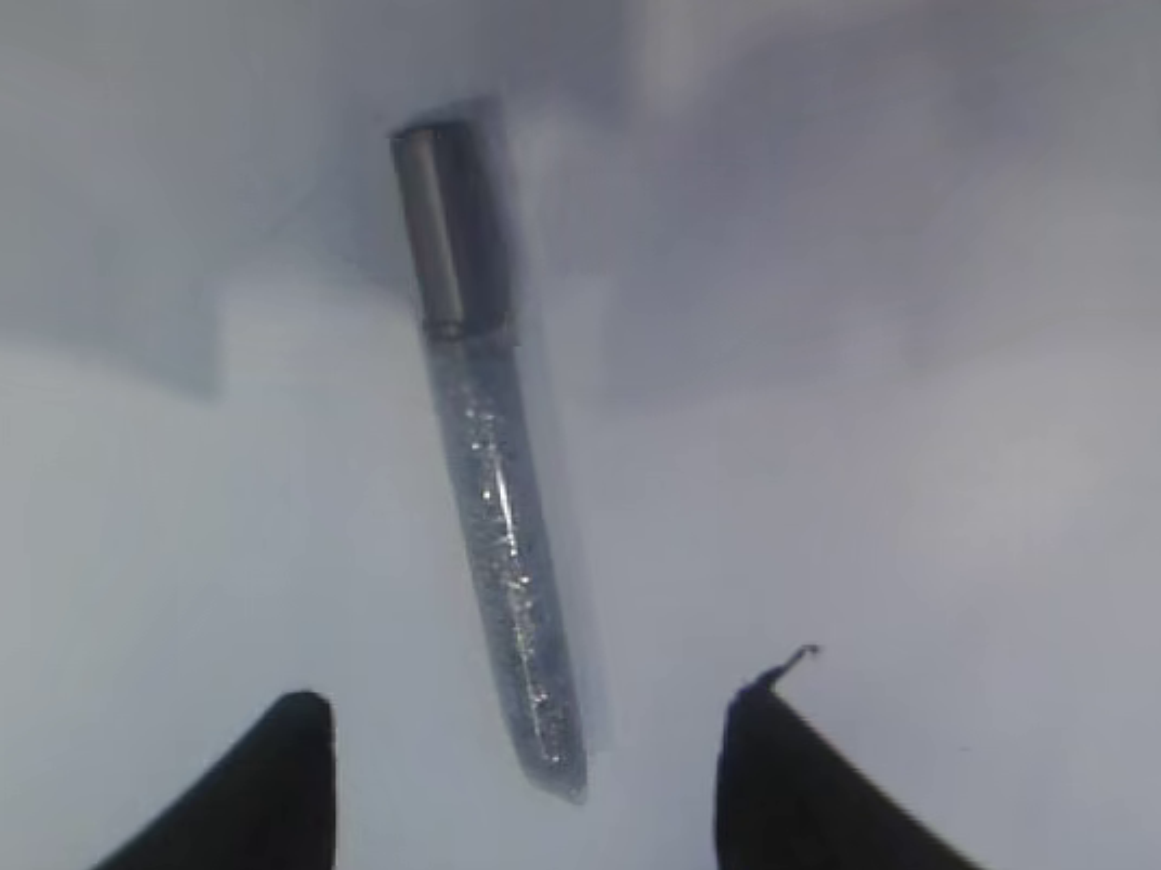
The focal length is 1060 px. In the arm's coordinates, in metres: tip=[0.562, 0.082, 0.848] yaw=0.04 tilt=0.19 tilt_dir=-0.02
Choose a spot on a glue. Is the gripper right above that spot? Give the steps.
Glue: pixel (497, 542)
Spot straight below the gripper: (442, 499)
Error right in the picture ≈ 0.009 m
Error up in the picture ≈ -0.005 m
Picture right, in the arm's axes = (cos(yaw), sin(yaw)) = (cos(0.04), sin(0.04)) = (0.999, 0.040)
Picture up, in the arm's axes = (-sin(yaw), cos(yaw)) = (-0.040, 0.999)
Move = error right · picture right + error up · picture up = 0.009 · (0.999, 0.040) + (-0.005) · (-0.040, 0.999) = (0.009, -0.005) m
New position = tip + move = (0.562, 0.082) + (0.009, -0.005) = (0.571, 0.077) m
Distance to move = √(0.009² + (-0.005)²) = 0.010 m
Lined up (within 0.02 m)? 0.010 < 0.02, so yes
